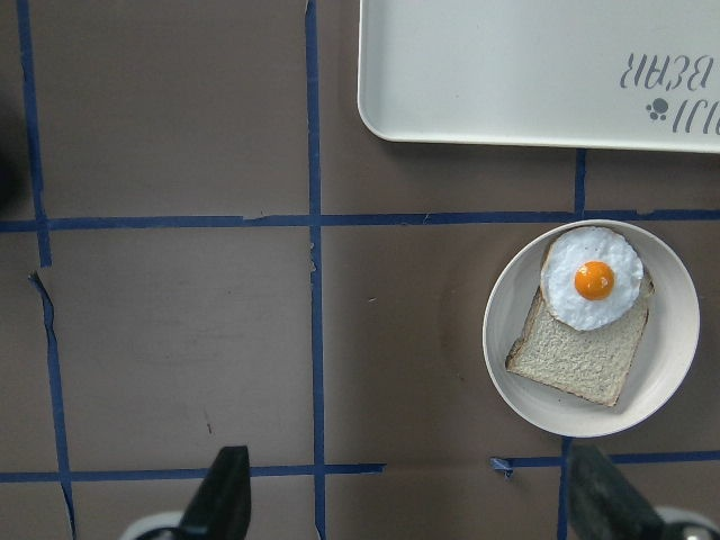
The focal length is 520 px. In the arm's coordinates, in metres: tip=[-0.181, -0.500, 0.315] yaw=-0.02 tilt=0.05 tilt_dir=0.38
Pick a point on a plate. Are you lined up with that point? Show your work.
Plate: at (666, 349)
Spot straight below the gripper: (362, 302)
Offset right in the picture: about 0.279 m
Offset up in the picture: about -0.049 m
Picture right, in the arm's axes = (cos(yaw), sin(yaw)) = (cos(-0.02), sin(-0.02)) = (1.000, -0.020)
Picture up, in the arm's axes = (-sin(yaw), cos(yaw)) = (0.020, 1.000)
Move = offset right * picture right + offset up * picture up = 0.279 * (1.000, -0.020) + (-0.049) * (0.020, 1.000) = (0.278, -0.055) m
Goal = tip + move = (-0.181, -0.500) + (0.278, -0.055) = (0.097, -0.555) m
Distance to move = sqrt(0.278^2 + (-0.055)^2) = 0.283 m
Lined up (within 0.02 m)? 0.283 >= 0.02, so no
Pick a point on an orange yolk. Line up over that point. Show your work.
Orange yolk: at (593, 278)
Spot straight below the gripper: (362, 302)
Offset right in the picture: about 0.196 m
Offset up in the picture: about 0.022 m
Picture right, in the arm's axes = (cos(yaw), sin(yaw)) = (cos(-0.02), sin(-0.02)) = (1.000, -0.020)
Picture up, in the arm's axes = (-sin(yaw), cos(yaw)) = (0.020, 1.000)
Move = offset right * picture right + offset up * picture up = 0.196 * (1.000, -0.020) + 0.022 * (0.020, 1.000) = (0.196, 0.018) m
Goal = tip + move = (-0.181, -0.500) + (0.196, 0.018) = (0.015, -0.482) m
Distance to move = sqrt(0.196^2 + 0.018^2) = 0.197 m
Lined up already (within 0.02 m)? 0.197 >= 0.02, so no
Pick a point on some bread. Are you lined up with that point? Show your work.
Bread: at (586, 365)
Spot straight below the gripper: (362, 302)
Offset right in the picture: about 0.201 m
Offset up in the picture: about -0.060 m
Picture right, in the arm's axes = (cos(yaw), sin(yaw)) = (cos(-0.02), sin(-0.02)) = (1.000, -0.020)
Picture up, in the arm's axes = (-sin(yaw), cos(yaw)) = (0.020, 1.000)
Move = offset right * picture right + offset up * picture up = 0.201 * (1.000, -0.020) + (-0.060) * (0.020, 1.000) = (0.200, -0.064) m
Goal = tip + move = (-0.181, -0.500) + (0.200, -0.064) = (0.019, -0.564) m
Distance to move = sqrt(0.200^2 + (-0.064)^2) = 0.210 m
Lined up (within 0.02 m)? 0.210 >= 0.02, so no
